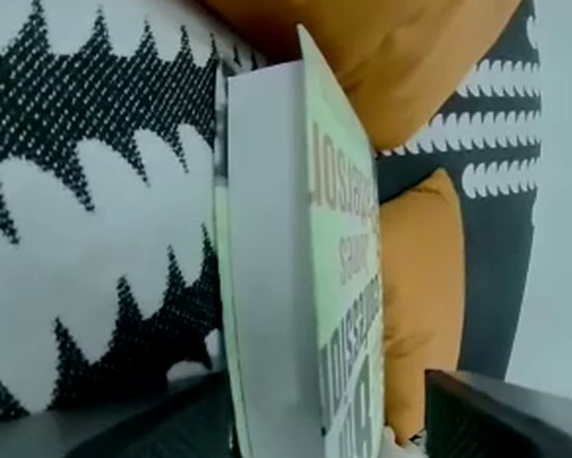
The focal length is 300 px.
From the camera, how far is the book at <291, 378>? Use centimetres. 8.0 centimetres or so.
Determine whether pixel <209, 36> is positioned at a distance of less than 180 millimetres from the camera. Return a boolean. true
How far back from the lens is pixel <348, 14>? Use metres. I'd estimate 0.107 metres.
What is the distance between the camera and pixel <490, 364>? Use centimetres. That's 45.9 centimetres.
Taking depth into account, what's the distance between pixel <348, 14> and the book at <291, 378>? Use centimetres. The distance is about 13.8 centimetres.
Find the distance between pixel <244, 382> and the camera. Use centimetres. Somewhere near 8.5 centimetres.
